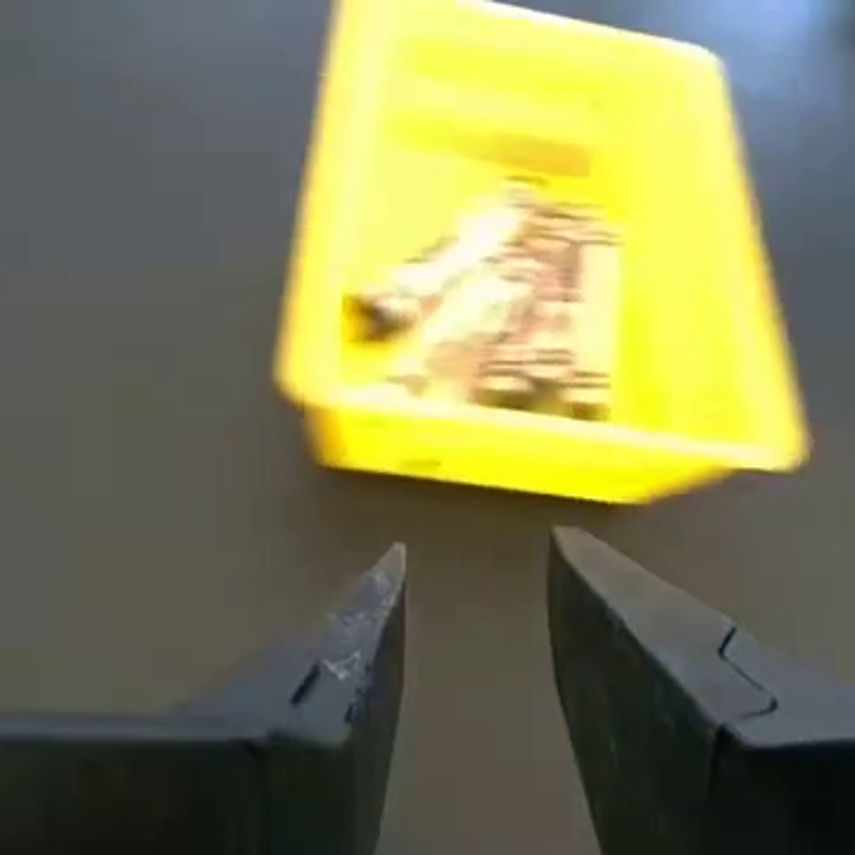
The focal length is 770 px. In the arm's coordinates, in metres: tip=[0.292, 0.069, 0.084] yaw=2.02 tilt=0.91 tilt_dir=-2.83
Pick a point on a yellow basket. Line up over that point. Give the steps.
Yellow basket: pixel (535, 264)
Where the gripper would land: (367, 705)
Offset right in the picture ≈ 0.050 m
Offset up in the picture ≈ 0.134 m
Picture right, in the arm's axes = (cos(yaw), sin(yaw)) = (cos(2.02), sin(2.02)) = (-0.434, 0.901)
Picture up, in the arm's axes = (-sin(yaw), cos(yaw)) = (-0.901, -0.434)
Move = offset right × picture right + offset up × picture up = 0.050 × (-0.434, 0.901) + 0.134 × (-0.901, -0.434) = (-0.142, -0.013) m
New position = tip + move = (0.292, 0.069) + (-0.142, -0.013) = (0.150, 0.056) m
Distance to move = √((-0.142)² + (-0.013)²) = 0.143 m
Lined up before the move (within 0.02 m)? 0.143 ≥ 0.02, so no
